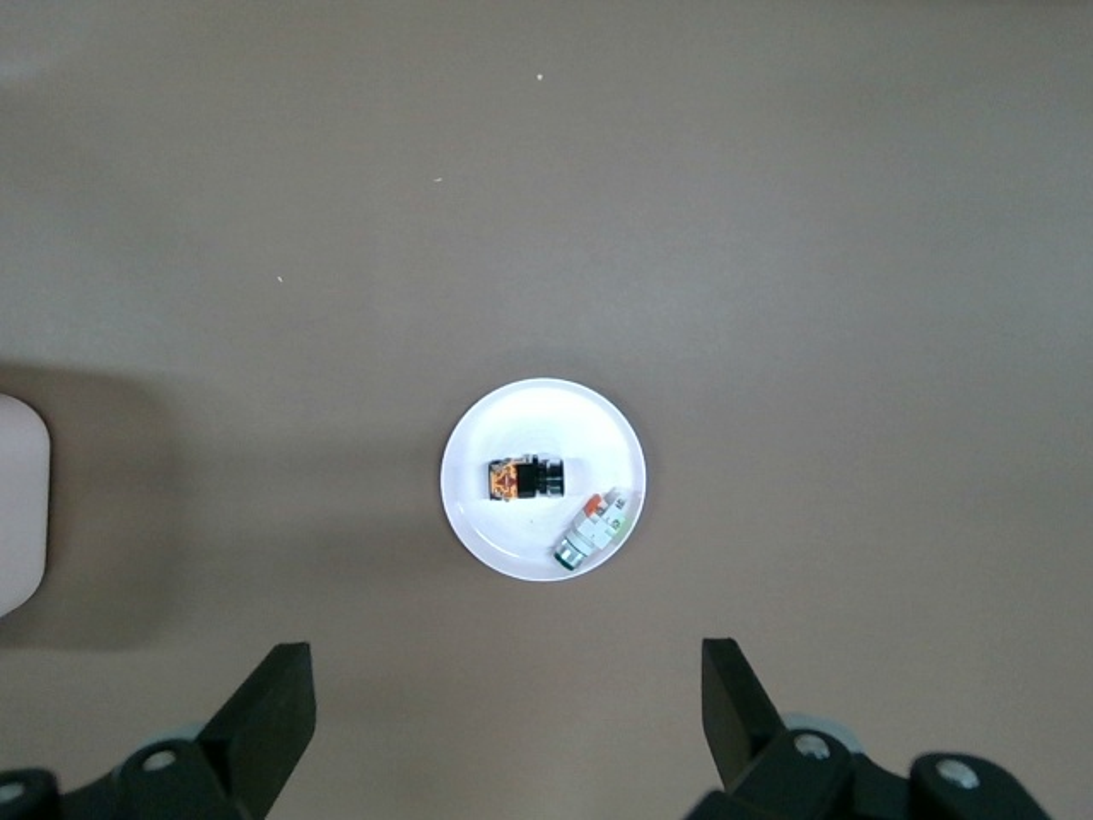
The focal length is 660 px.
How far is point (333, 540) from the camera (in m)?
0.610
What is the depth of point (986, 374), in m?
0.621
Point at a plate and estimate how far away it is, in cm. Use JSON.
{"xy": [552, 417], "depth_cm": 60.6}
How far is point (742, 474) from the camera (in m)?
0.619
